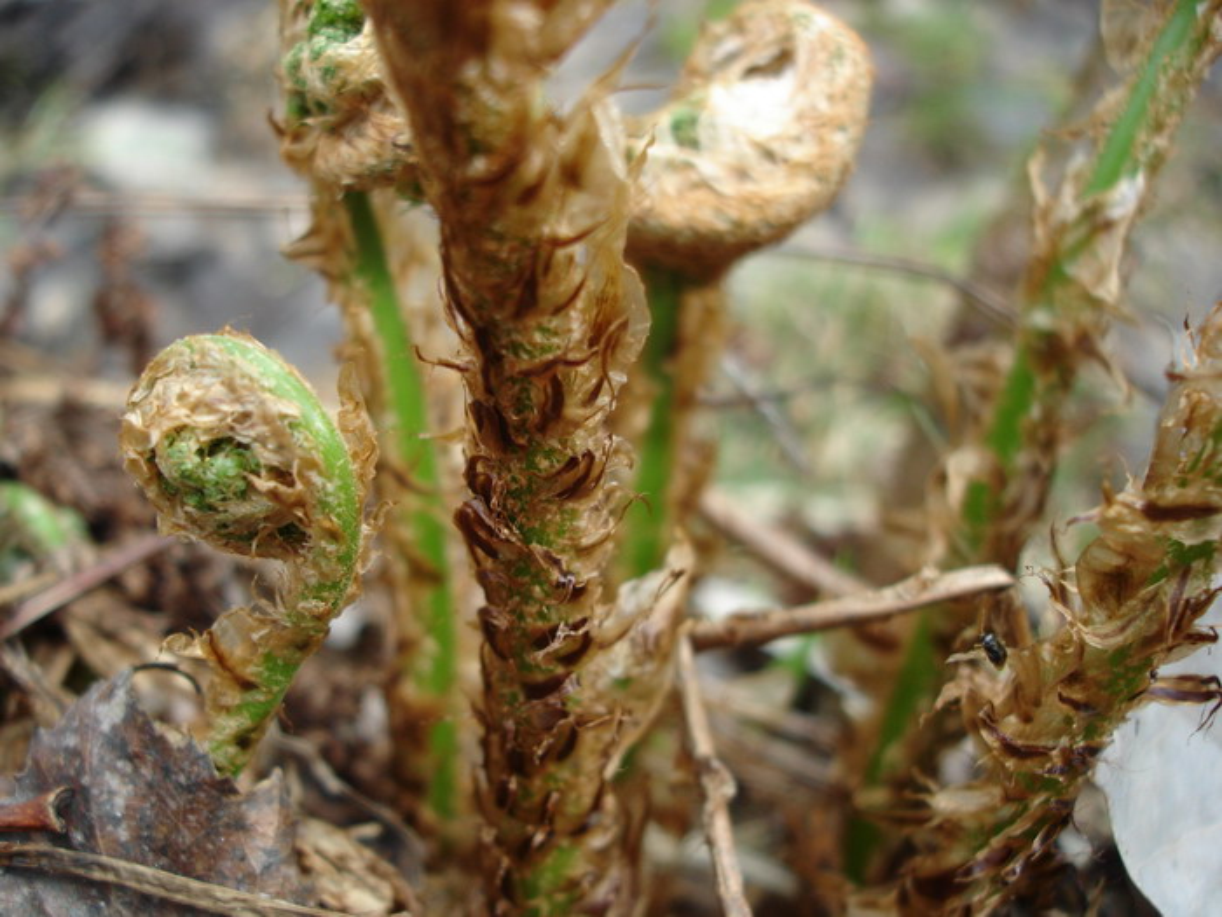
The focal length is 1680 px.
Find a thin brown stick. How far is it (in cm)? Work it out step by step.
Pixel: (849, 606)
Edges: (692, 641), (1009, 575)
Size in the image = √((1009 - 692)² + (641 - 575)²) = 324 px
True size ≈ 5.2 cm
Distance from the camera = focal length · true size / size in the image = 1680 · 5.2 / 324 = 27.0 cm
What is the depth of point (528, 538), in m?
0.21
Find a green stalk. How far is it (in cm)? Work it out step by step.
Pixel: (423, 502)
Edges: (360, 193), (454, 811)
Size in the image = √((454 - 360)² + (811 - 193)²) = 625 px
True size ≈ 10.1 cm
Distance from the camera = focal length · true size / size in the image = 1680 · 10.1 / 625 = 27.1 cm
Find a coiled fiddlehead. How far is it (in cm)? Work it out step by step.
Pixel: (254, 503)
Edges: (229, 332), (243, 765)
Size in the image = √((243 - 229)² + (765 - 332)²) = 433 px
True size ≈ 5.4 cm
Distance from the camera = focal length · true size / size in the image = 1680 · 5.4 / 433 = 21.0 cm
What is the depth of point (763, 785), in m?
0.35
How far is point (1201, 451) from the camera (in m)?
0.21
